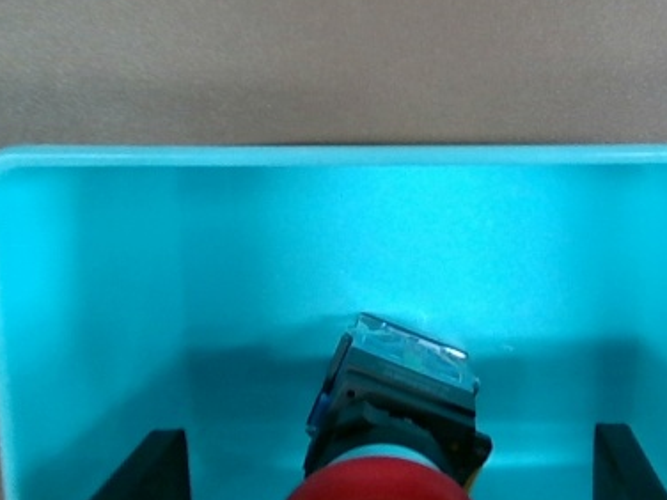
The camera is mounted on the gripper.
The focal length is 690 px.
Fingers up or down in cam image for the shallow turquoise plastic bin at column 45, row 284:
up
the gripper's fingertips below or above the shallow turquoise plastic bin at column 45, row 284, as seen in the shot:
below
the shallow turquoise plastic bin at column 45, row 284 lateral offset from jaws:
left 6.3 centimeters
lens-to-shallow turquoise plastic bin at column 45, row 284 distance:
12.7 centimeters
